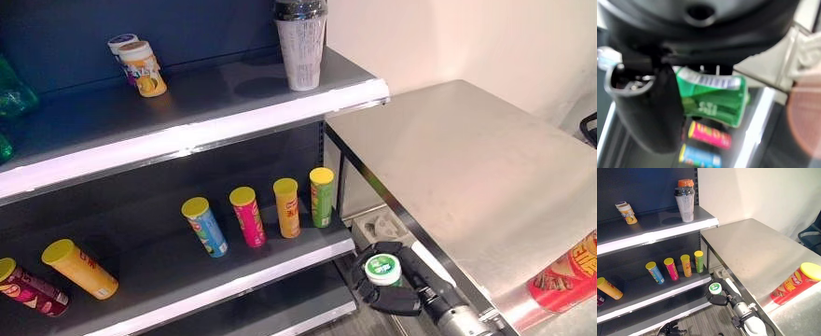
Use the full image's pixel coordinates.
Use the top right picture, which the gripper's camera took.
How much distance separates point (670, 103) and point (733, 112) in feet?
0.167

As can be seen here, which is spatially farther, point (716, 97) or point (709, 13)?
point (716, 97)

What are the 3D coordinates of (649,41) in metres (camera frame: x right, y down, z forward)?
(-0.028, -0.023, 0.051)

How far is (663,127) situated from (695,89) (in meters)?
0.038

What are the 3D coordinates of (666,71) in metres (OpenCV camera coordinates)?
(-0.025, -0.010, 0.065)

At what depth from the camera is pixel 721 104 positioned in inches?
3.57

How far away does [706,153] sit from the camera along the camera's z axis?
1.630 ft

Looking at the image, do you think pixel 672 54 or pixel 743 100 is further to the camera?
pixel 743 100

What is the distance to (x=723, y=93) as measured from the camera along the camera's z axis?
0.090m

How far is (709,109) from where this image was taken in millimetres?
92

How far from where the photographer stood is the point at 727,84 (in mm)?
91

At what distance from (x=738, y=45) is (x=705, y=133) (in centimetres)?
44.0

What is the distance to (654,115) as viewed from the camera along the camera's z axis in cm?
6.2

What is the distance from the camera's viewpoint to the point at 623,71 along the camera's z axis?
60 millimetres

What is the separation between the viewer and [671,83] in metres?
0.069

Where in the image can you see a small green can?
(713, 98)

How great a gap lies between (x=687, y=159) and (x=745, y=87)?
0.467 m
